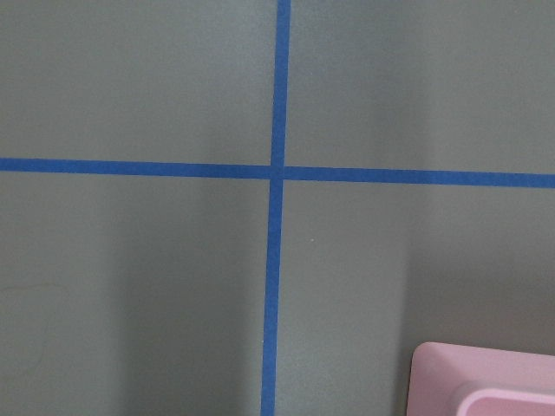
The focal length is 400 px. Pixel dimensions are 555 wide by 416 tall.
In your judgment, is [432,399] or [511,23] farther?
[511,23]

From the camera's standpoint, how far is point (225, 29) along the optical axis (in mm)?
296

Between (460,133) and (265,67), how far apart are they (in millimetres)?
150

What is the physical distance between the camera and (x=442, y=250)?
289 millimetres

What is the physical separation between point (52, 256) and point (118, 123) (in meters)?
0.111

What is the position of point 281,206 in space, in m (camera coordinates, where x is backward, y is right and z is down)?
(-0.294, 0.002, 0.000)

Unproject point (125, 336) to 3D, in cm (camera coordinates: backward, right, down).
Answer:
(-29.7, -11.3, 9.6)

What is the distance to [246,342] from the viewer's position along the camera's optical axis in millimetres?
294

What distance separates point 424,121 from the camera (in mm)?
290

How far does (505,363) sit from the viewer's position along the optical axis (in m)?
0.242

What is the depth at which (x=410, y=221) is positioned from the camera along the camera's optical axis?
0.952 ft

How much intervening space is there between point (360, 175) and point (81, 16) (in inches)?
9.43

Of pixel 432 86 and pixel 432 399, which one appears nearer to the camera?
pixel 432 399

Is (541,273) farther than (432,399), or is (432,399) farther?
(541,273)

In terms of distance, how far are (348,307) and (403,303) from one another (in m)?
0.040

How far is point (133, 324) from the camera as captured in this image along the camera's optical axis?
29.7 centimetres

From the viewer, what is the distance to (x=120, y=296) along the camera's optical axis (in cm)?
29.7

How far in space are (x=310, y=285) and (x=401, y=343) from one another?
3.07 inches

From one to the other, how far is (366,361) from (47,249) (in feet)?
0.820

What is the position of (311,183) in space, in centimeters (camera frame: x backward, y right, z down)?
(-29.3, 2.4, -1.7)

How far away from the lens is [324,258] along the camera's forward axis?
29.2cm
